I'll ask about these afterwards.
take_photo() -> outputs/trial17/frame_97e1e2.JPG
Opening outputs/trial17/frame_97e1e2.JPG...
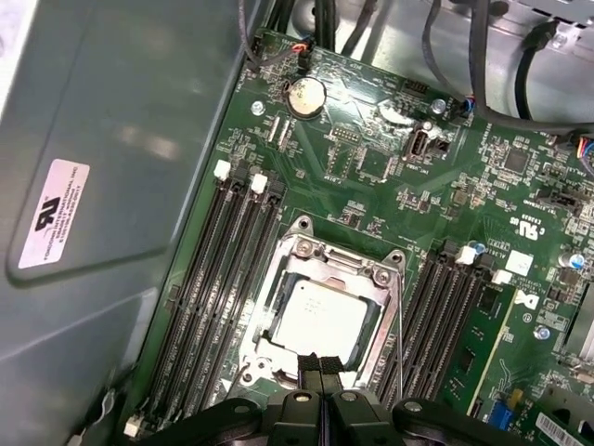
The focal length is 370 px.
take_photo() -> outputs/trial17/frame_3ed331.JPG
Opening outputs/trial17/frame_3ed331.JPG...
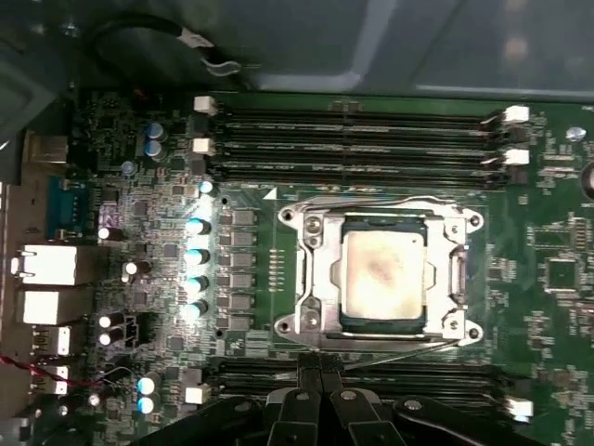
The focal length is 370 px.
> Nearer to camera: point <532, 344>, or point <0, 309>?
In the depth comparison of point <532, 344> and point <0, 309>, the closer one is point <0, 309>.
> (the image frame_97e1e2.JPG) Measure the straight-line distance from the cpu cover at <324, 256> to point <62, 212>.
The cpu cover at <324, 256> and point <62, 212> sit about 5.2 in from each other.
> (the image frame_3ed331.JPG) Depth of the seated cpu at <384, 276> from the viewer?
The camera is separated from the seated cpu at <384, 276> by 6.9 in.
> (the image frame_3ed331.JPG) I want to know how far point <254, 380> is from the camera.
The estimated depth of point <254, 380> from the camera is 7.0 in.
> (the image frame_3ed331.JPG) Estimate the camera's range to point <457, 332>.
Point <457, 332> appears at a camera distance of 7.0 in.
